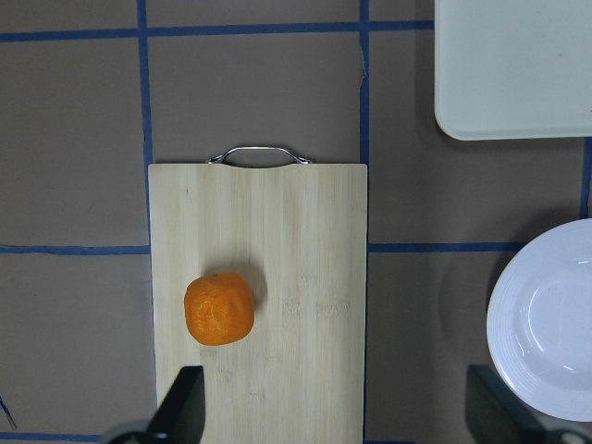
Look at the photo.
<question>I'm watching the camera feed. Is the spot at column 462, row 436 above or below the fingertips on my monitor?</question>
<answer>below</answer>
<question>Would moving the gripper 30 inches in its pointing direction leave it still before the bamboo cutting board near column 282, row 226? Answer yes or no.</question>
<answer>no</answer>
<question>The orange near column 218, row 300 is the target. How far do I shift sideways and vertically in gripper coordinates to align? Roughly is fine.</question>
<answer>4 inches left; 2 inches down</answer>
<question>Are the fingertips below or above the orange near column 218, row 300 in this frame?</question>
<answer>below</answer>
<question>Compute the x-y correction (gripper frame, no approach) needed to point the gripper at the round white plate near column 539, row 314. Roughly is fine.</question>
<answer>10 inches right; 3 inches down</answer>
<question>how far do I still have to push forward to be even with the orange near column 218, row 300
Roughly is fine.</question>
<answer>10 inches</answer>
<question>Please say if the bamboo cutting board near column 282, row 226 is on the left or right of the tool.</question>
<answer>left</answer>
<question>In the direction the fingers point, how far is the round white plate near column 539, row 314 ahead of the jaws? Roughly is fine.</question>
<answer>12 inches</answer>
